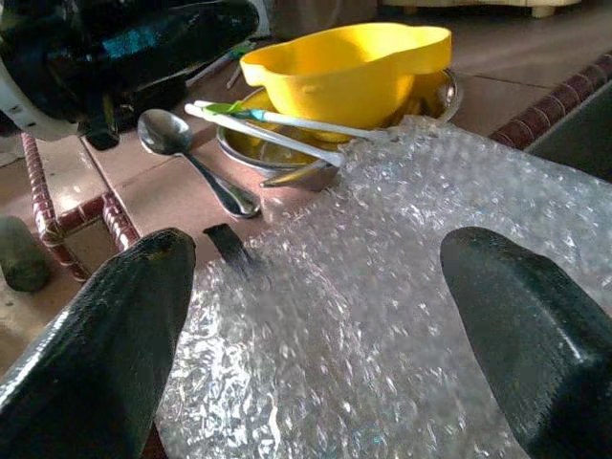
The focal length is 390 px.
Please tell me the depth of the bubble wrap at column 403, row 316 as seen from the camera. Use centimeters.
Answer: approximately 12.3cm
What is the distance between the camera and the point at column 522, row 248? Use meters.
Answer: approximately 0.077m
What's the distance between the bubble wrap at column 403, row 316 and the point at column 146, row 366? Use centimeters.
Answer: approximately 8.1cm
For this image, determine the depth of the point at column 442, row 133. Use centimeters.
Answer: approximately 17.6cm
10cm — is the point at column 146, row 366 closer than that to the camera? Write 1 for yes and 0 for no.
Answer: 1
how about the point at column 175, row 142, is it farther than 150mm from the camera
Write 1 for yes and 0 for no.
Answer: 1
